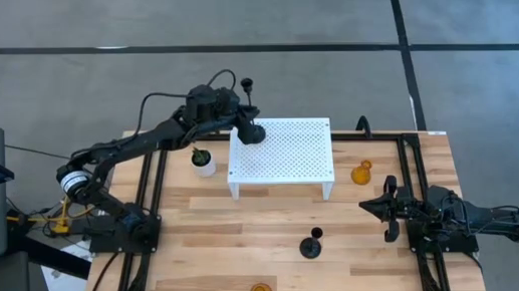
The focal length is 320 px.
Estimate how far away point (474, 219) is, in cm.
84.0
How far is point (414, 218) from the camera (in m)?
0.865
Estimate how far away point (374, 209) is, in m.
0.888
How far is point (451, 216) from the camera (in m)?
0.827
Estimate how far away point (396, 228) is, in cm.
82.3
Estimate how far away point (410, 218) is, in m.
0.869
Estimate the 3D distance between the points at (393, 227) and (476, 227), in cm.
27.8
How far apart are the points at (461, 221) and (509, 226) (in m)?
0.146
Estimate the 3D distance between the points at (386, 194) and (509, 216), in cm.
32.1
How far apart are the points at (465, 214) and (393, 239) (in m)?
0.201
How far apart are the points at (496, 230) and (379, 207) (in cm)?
34.4
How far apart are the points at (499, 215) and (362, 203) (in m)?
0.356
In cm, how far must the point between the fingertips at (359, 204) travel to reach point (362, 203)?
1.0
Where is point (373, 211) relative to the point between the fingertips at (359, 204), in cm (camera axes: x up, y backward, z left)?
-1.9, 0.7, -3.8
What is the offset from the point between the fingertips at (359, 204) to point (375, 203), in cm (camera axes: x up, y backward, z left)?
0.3, 0.9, -4.3
